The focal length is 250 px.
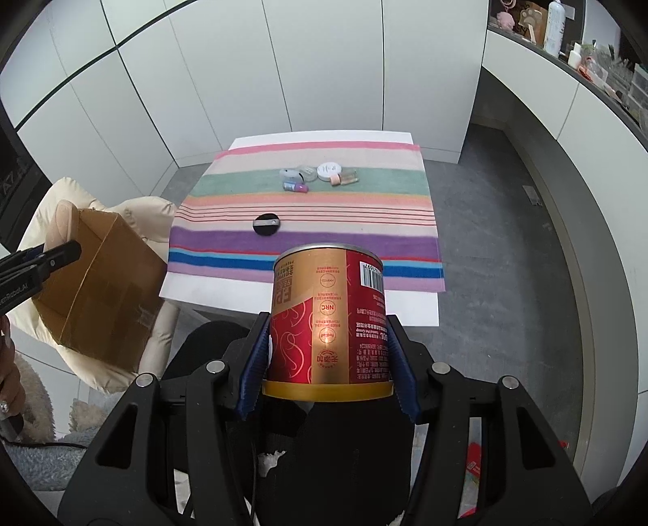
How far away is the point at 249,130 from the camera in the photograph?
1.188 metres

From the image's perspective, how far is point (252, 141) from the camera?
2.216 ft

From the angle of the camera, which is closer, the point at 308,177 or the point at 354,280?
the point at 354,280

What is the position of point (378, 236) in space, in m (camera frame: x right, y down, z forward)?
(0.098, -0.034, 0.452)

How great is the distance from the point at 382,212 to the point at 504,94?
1647mm

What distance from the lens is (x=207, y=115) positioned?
1.103 metres

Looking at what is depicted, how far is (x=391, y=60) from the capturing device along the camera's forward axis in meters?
0.775

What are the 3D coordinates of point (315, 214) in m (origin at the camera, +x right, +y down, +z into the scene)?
(-0.018, -0.081, 0.495)

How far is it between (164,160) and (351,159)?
1.394 meters

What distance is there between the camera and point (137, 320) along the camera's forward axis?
403 mm

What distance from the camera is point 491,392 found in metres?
0.062

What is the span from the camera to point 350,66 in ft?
2.722

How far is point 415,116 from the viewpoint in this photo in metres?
0.993

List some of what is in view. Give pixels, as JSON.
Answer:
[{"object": "striped table", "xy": [308, 243]}]

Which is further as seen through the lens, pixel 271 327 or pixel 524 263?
pixel 524 263

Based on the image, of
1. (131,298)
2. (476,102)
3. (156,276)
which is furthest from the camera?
(476,102)

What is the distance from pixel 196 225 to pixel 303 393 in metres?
0.545

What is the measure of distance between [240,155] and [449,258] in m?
0.830
